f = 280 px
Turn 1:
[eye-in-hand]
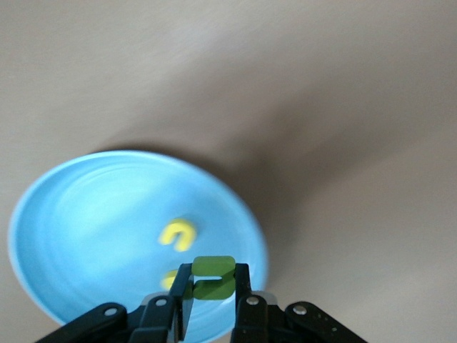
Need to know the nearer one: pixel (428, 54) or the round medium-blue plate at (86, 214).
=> Should be pixel (428, 54).
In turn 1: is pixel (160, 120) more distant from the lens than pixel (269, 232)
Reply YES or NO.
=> NO
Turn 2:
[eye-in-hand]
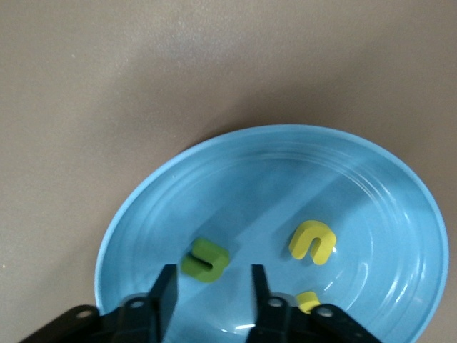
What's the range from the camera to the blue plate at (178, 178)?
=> About 142 millimeters from the camera.
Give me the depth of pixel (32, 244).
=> I'd estimate 161 millimeters.
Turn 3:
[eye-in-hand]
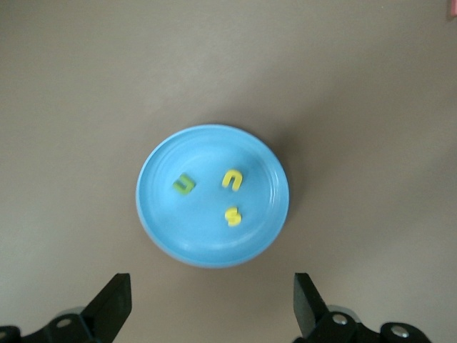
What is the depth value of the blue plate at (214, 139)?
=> Depth: 349 millimeters.
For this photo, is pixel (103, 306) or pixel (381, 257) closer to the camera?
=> It looks like pixel (103, 306) is nearer.
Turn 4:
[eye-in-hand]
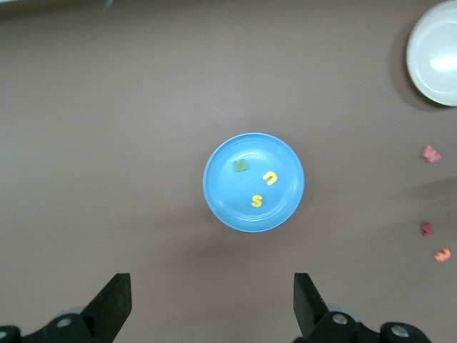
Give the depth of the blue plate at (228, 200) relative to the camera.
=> It's about 564 millimeters away.
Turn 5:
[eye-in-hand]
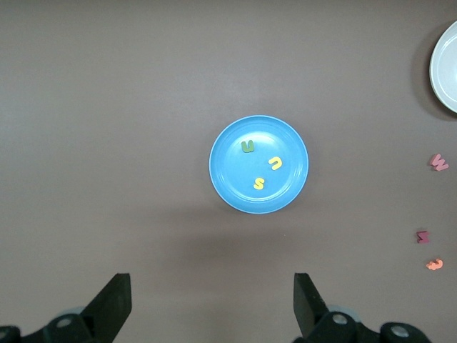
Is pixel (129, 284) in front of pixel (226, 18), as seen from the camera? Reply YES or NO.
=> YES
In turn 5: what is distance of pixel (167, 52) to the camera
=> 551 millimeters, roughly.
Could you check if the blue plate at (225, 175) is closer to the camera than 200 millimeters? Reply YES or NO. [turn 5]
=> NO
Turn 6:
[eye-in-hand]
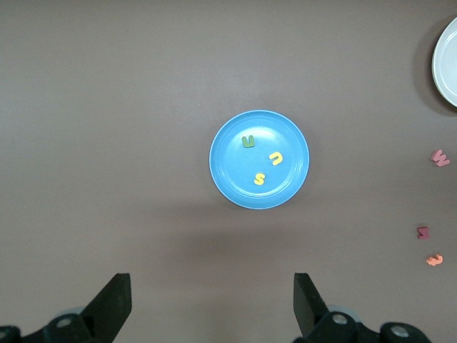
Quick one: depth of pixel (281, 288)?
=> 609 millimeters or so.
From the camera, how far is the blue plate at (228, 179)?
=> Close to 571 millimeters.
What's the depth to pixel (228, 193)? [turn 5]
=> Looks like 569 millimeters.
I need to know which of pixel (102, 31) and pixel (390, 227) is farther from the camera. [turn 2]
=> The more distant is pixel (390, 227).
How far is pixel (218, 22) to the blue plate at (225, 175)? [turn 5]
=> That's roughly 305 millimeters.
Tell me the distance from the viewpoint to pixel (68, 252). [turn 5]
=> Close to 601 millimeters.
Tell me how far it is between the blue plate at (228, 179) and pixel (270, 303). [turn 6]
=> Somewhere around 296 millimeters.
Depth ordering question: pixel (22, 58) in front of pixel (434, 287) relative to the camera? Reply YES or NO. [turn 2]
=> YES
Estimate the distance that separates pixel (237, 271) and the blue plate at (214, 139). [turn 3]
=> It comes to 203 millimeters.
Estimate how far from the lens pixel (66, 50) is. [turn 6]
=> It's 547 millimeters away.
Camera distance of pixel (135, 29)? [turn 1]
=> Depth: 177 millimeters.
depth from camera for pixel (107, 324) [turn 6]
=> Approximately 122 millimeters.
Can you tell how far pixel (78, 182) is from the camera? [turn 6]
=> That's 582 millimeters.
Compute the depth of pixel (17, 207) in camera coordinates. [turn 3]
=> 381 millimeters or so.
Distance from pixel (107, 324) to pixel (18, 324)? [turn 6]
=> Around 713 millimeters.
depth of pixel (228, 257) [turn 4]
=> Close to 581 millimeters.
